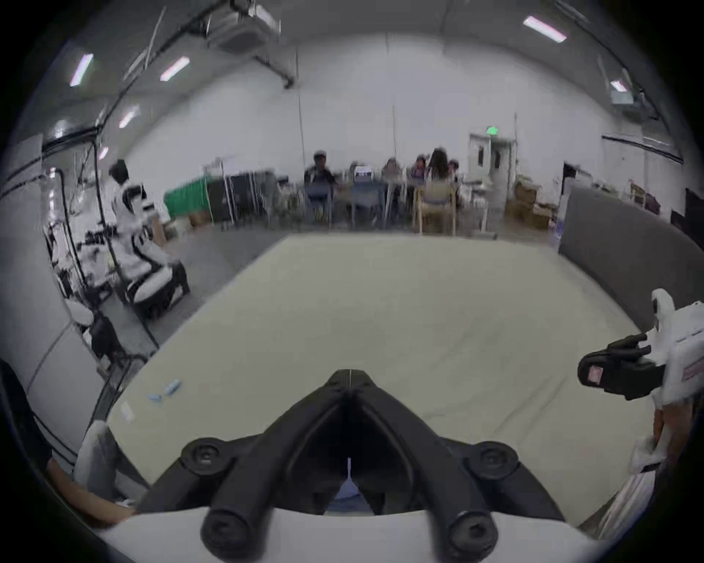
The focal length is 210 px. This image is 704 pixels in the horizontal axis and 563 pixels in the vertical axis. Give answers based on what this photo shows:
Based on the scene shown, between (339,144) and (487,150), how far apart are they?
416.9 cm

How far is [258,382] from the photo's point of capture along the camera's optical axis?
0.43 m

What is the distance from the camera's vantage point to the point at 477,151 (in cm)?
435.0

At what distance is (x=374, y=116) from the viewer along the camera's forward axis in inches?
169.25

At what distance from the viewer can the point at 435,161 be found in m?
2.21

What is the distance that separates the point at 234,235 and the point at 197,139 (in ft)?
17.54

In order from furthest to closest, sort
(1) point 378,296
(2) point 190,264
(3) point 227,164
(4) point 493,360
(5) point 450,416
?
1. (3) point 227,164
2. (2) point 190,264
3. (1) point 378,296
4. (4) point 493,360
5. (5) point 450,416

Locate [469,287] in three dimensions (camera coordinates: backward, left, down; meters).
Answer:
(-0.717, -0.445, 0.018)

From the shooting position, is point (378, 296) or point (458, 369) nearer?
point (458, 369)

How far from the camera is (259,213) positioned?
5.32 meters

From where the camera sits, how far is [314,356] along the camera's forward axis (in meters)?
0.50

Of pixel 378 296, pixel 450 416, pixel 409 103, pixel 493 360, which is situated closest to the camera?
pixel 450 416

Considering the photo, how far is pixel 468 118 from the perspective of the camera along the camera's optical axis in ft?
12.52

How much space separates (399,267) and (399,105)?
557.9 centimetres

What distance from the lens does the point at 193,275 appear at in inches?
92.92

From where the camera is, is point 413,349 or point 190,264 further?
point 190,264

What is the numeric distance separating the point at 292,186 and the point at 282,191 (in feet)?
1.07

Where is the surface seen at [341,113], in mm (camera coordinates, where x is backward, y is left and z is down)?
(-4364, 301, -4513)

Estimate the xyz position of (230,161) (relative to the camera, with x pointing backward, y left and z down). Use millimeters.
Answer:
(-5387, 4054, -4010)

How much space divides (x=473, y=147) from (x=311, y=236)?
574.9 centimetres

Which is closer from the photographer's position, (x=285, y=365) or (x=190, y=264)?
(x=285, y=365)

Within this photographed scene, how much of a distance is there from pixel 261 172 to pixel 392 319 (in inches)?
145.35

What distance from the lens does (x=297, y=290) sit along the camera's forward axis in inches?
31.20
